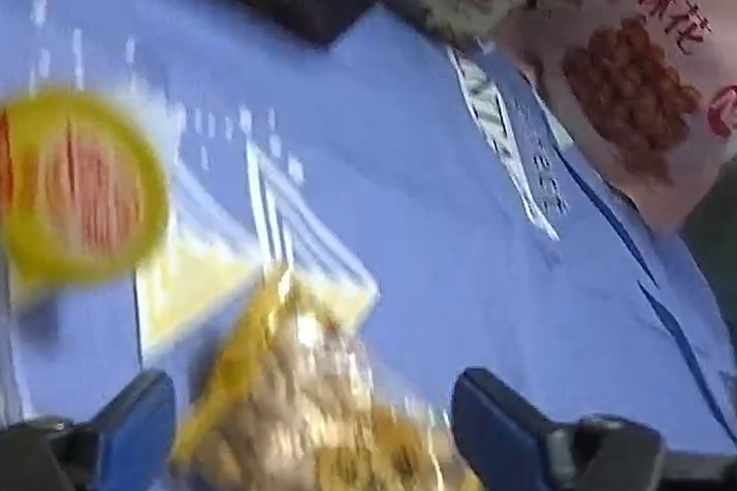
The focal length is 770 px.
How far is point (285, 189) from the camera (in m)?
0.256
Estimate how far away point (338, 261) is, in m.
0.255
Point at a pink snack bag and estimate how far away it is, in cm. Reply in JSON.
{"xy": [677, 43], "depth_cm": 50.3}
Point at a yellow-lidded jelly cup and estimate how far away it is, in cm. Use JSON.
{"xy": [70, 181], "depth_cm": 15.4}
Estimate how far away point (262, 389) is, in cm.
17.6
